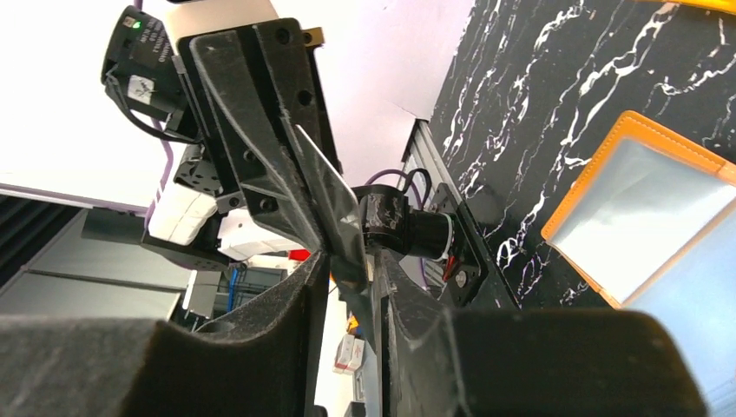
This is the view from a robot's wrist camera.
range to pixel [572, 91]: 33 centimeters
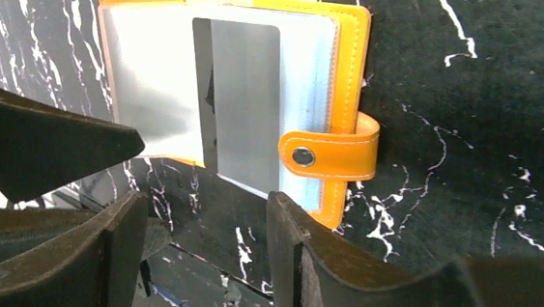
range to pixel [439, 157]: 17 centimeters
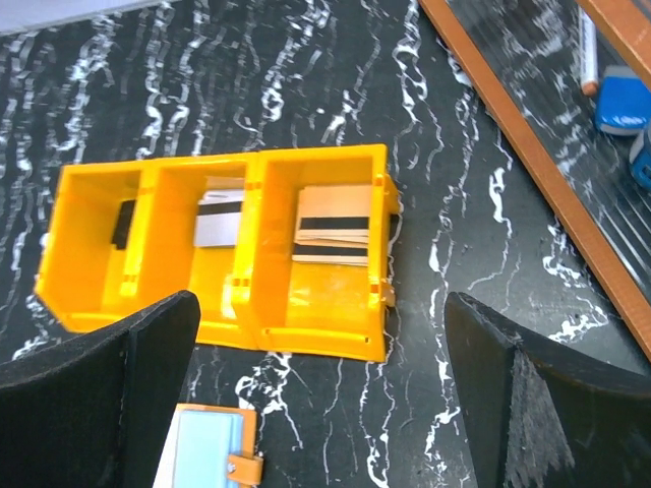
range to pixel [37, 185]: 62 centimeters
